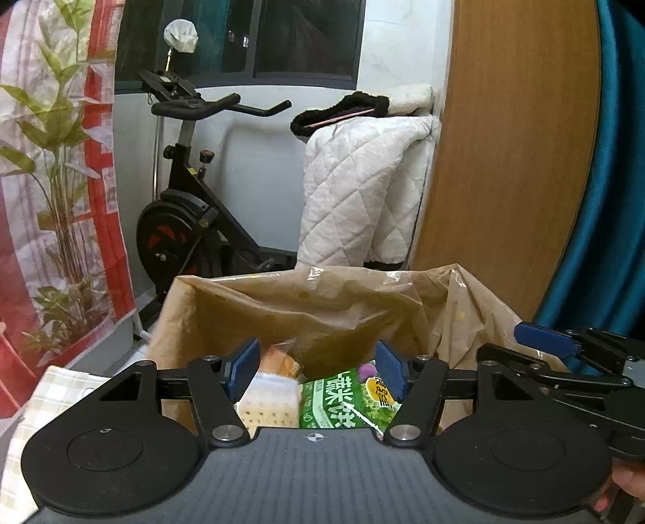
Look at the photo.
Query: From this vantage point, how far off is pixel (136, 225)? (Unit: cm) No need to be exact.
Result: approx. 118 cm
Query: Compute the norm of the vector from pixel (136, 225) to pixel (136, 163). (Unit: cm) No need to be exact.
Result: approx. 28 cm
Query: Tell me the distance from the viewpoint to pixel (97, 123). (Unit: cm) No need to be exact.
Result: approx. 59 cm
Query: the depth at pixel (328, 231)? (Unit: cm) No need to be exact.
Result: approx. 69 cm
Query: Find which of pixel (335, 310) and pixel (136, 163) lies farther from the camera.
Result: pixel (136, 163)
